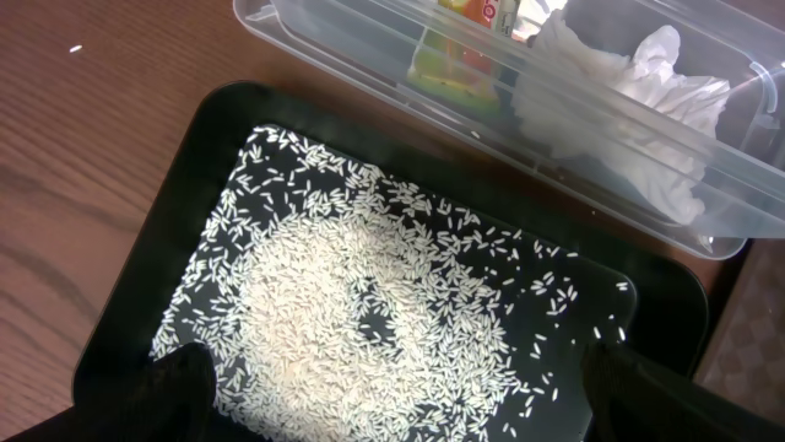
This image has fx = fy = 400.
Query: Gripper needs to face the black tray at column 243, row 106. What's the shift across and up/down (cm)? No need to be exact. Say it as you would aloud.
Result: eight centimetres left and three centimetres up
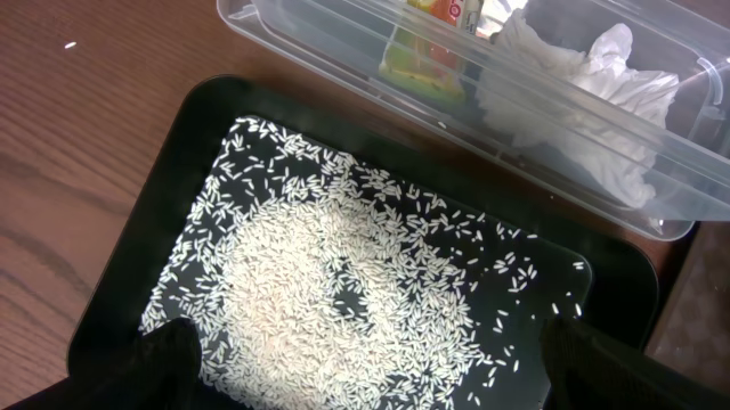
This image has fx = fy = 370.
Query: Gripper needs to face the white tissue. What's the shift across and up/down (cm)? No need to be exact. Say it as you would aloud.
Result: fifteen centimetres right and four centimetres up
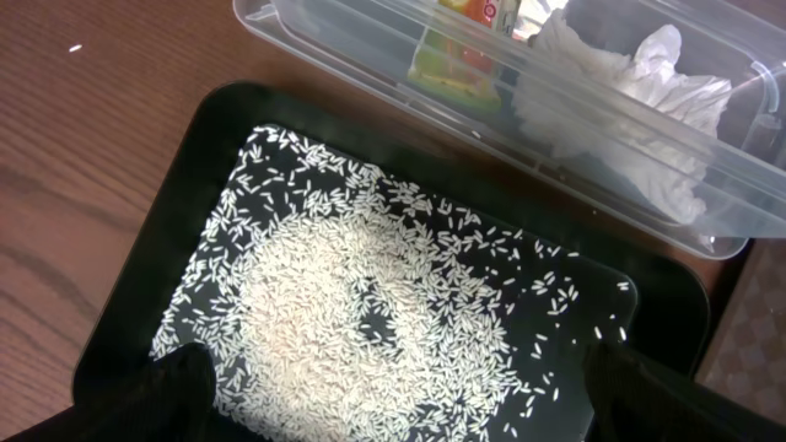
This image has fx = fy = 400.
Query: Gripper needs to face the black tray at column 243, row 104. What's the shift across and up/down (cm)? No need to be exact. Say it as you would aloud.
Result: eight centimetres left and three centimetres up
